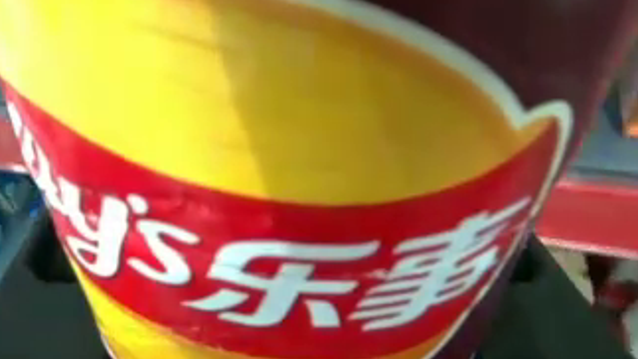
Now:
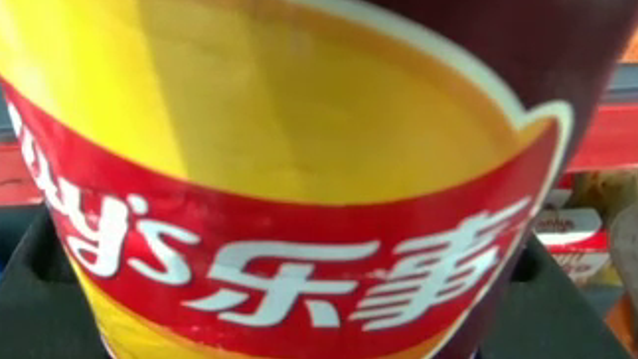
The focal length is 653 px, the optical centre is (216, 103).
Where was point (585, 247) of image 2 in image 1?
out of view
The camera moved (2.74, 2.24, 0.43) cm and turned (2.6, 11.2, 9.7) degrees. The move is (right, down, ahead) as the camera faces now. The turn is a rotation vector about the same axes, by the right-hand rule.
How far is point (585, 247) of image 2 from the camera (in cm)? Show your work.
In image 1: out of view, so can't triangulate
Depth ≈ 59.7 cm
